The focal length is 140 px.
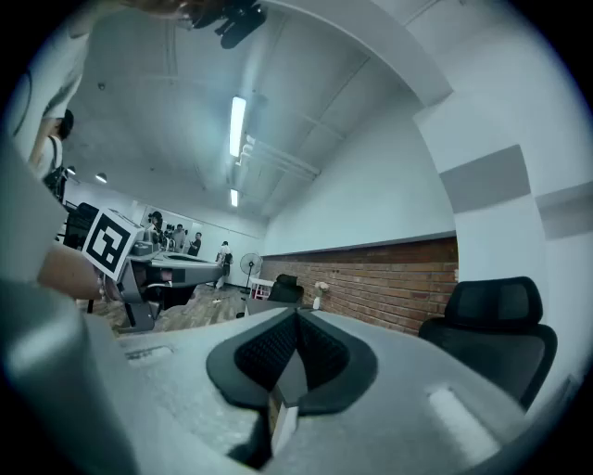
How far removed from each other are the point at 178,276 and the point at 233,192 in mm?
4467

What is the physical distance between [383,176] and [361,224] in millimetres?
462

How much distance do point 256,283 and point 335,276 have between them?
6.337 ft

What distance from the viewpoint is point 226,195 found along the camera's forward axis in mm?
4534

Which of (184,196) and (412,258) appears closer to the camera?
(412,258)

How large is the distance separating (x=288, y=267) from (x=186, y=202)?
14.388 ft

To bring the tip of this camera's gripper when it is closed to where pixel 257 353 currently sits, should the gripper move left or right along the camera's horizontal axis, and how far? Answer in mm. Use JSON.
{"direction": "left", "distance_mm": 18}

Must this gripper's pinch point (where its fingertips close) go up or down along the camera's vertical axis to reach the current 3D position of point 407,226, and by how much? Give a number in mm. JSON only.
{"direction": "up", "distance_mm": 119}

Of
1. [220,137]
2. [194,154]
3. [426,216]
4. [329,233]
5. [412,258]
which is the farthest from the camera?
[194,154]

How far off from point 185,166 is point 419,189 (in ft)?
16.588

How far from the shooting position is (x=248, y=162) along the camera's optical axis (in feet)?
8.834

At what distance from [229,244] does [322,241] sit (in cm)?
422.7

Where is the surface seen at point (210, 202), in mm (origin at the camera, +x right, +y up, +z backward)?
(-3234, 1263, -4551)

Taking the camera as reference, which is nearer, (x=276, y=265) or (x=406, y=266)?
(x=406, y=266)

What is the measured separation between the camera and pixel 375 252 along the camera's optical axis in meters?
1.086

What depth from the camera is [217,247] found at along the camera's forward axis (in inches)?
179.62

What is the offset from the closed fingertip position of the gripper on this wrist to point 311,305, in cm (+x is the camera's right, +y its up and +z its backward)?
(16.1, -76.2, -144.6)

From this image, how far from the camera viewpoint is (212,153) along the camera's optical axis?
2.627 metres

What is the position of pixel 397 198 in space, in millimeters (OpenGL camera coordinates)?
(718, 283, -866)

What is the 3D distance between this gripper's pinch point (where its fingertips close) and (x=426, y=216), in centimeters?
95.4

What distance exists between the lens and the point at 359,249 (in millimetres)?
1262

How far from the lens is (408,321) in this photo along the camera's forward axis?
664 millimetres

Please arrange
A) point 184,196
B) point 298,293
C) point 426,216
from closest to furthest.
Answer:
point 426,216 < point 298,293 < point 184,196

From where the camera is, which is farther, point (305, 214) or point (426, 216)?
point (305, 214)

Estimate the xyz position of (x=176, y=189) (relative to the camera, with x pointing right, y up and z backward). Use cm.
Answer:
(-432.2, 167.4, -385.1)

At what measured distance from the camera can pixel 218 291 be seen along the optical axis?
12.589 feet

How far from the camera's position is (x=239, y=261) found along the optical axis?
478.5 cm
